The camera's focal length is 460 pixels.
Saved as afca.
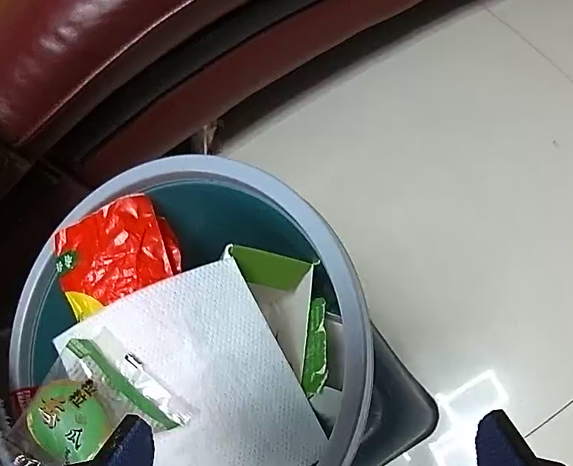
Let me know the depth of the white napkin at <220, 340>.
0.251 meters
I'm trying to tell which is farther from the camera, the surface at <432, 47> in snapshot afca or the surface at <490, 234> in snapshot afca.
the surface at <432, 47> in snapshot afca
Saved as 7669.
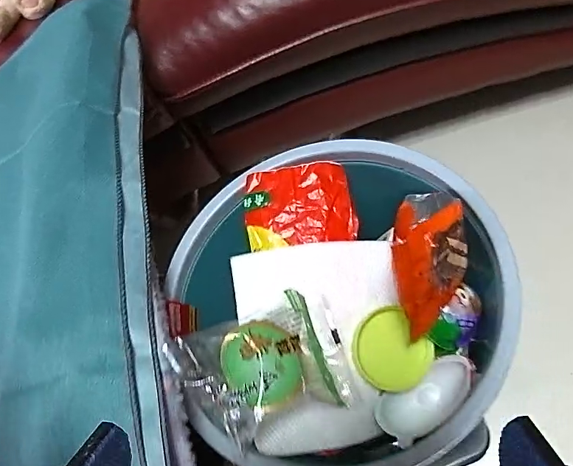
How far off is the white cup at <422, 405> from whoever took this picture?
0.260 meters
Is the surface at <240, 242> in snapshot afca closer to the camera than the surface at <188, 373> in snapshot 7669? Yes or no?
no
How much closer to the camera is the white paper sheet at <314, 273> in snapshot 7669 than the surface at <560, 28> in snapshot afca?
0.435 meters
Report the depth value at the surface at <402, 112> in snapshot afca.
0.737 meters
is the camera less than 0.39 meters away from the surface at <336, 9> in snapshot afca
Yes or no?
no
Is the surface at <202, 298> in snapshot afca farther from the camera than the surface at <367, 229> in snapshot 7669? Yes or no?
no
